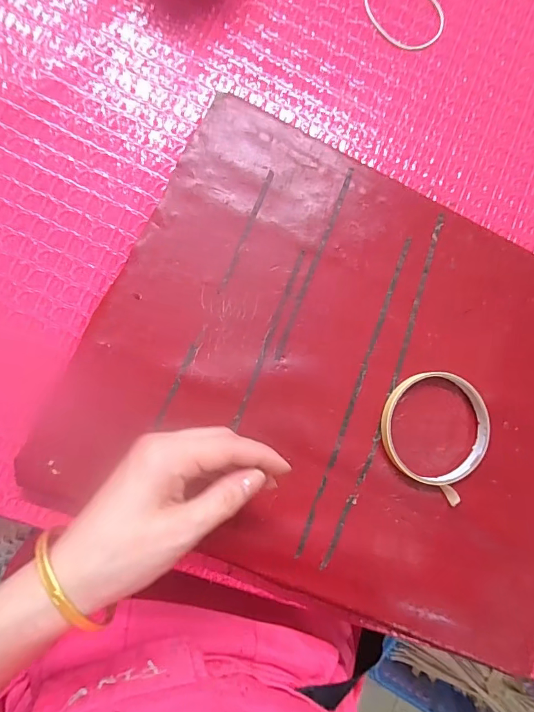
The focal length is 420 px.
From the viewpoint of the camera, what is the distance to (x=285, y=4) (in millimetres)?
338

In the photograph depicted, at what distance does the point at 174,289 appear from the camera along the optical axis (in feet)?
0.957

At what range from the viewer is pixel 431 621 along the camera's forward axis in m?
0.317

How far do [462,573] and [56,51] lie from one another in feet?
1.622

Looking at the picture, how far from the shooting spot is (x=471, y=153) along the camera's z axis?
360 mm

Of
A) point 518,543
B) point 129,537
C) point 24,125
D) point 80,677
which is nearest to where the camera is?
point 129,537

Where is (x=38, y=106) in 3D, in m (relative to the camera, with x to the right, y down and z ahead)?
(-0.167, -0.182, 0.300)

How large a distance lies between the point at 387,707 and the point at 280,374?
50.08 inches

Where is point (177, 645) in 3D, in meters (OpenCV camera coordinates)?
(-0.060, 0.194, 0.280)

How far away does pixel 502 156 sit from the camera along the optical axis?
1.201 ft

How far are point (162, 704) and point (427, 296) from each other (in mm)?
308

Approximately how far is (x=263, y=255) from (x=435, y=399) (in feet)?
0.555

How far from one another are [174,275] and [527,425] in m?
0.295

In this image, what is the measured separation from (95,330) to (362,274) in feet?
0.645

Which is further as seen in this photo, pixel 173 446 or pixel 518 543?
pixel 518 543

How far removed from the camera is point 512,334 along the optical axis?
0.340m

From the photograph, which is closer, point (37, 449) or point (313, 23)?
point (37, 449)

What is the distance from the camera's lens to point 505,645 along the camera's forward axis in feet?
1.078

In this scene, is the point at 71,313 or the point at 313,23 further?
the point at 313,23

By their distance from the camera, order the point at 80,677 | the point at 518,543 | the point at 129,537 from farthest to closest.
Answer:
the point at 518,543, the point at 80,677, the point at 129,537

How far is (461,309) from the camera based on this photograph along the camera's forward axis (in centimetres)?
33.1

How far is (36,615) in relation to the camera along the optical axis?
0.599 ft

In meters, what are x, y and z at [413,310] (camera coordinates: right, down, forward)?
(0.112, -0.035, 0.322)
